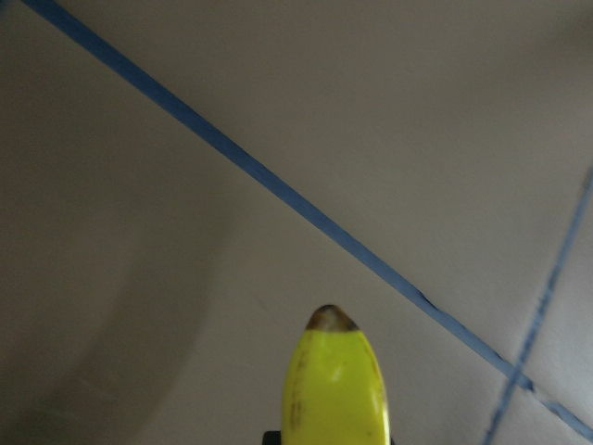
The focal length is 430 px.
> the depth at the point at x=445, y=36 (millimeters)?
That's 332 millimeters.
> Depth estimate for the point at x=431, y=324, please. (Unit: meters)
I'd estimate 0.330 meters.
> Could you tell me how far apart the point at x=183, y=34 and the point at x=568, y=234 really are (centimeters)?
They're about 38.0 centimeters apart.
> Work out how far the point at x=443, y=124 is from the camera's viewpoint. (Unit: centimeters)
Around 33.2 centimeters.
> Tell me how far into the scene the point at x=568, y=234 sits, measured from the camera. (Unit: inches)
It's about 16.1 inches away.
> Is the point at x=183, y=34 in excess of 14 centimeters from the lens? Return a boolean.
True
